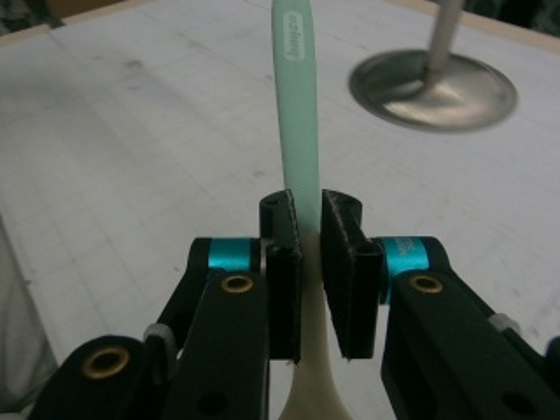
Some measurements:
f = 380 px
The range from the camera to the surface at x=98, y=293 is 0.214 metres.
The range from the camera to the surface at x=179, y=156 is 0.298 metres.
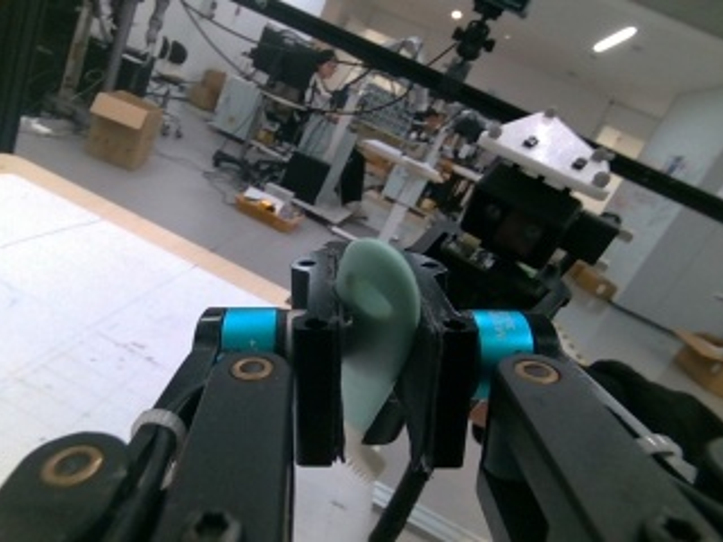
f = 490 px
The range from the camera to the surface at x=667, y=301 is 4.782 metres.
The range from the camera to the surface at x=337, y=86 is 3.750 metres.
